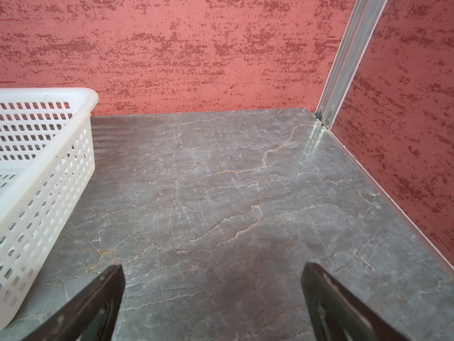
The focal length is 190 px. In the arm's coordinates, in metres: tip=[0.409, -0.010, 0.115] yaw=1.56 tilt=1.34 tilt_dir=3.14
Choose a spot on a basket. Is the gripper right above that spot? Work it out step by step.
Basket: at (18, 159)
Going straight down, the gripper lands at: (214, 334)
Gap right in the picture ~ -0.296 m
Gap up in the picture ~ 0.186 m
Picture right, in the arm's axes = (cos(yaw), sin(yaw)) = (cos(1.56), sin(1.56)) = (0.011, 1.000)
Picture up, in the arm's axes = (-sin(yaw), cos(yaw)) = (-1.000, 0.011)
Move = gap right * picture right + gap up * picture up = -0.296 * (0.011, 1.000) + 0.186 * (-1.000, 0.011) = (-0.189, -0.294) m
New position = tip + move = (0.409, -0.010) + (-0.189, -0.294) = (0.220, -0.304) m
Length of the move = sqrt((-0.189)**2 + (-0.294)**2) = 0.350 m
Lined up (within 0.02 m)? 0.350 >= 0.02, so no
